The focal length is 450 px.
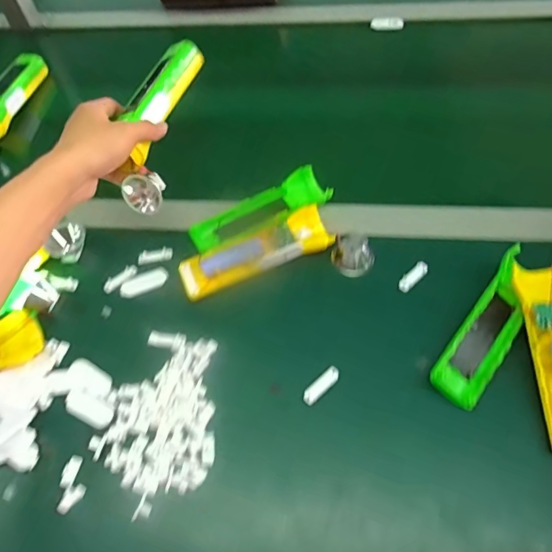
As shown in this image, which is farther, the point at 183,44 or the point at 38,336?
the point at 183,44

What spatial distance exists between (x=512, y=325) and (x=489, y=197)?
331mm

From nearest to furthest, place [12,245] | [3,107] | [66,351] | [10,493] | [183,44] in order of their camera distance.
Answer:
1. [12,245]
2. [10,493]
3. [66,351]
4. [183,44]
5. [3,107]

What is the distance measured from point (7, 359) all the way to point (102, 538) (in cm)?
18.7

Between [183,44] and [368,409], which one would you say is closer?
[368,409]

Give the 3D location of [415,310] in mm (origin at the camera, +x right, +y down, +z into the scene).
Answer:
(139, 34, 448)

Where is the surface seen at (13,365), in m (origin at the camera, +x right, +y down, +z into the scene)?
(-0.251, 0.086, 0.430)

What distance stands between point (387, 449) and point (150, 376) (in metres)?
0.228

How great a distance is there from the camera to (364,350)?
1.491 ft

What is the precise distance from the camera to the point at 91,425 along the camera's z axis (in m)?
0.401

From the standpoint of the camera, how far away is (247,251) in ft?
1.518

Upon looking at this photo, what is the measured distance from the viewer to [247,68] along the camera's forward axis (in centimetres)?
77.5

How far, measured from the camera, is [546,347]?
38.5 centimetres

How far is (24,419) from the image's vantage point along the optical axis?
406 millimetres

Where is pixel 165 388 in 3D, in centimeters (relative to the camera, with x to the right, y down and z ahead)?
(-10.1, 10.3, 41.2)

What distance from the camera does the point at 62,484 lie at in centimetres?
37.8

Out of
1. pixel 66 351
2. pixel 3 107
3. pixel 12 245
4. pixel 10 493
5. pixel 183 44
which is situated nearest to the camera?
pixel 12 245

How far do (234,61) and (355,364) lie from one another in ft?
1.906

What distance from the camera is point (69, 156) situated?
37.6cm

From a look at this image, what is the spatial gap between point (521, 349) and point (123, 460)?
14.18 inches

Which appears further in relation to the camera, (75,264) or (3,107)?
(3,107)

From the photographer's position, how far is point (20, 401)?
413 mm

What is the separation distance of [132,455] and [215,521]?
102 mm
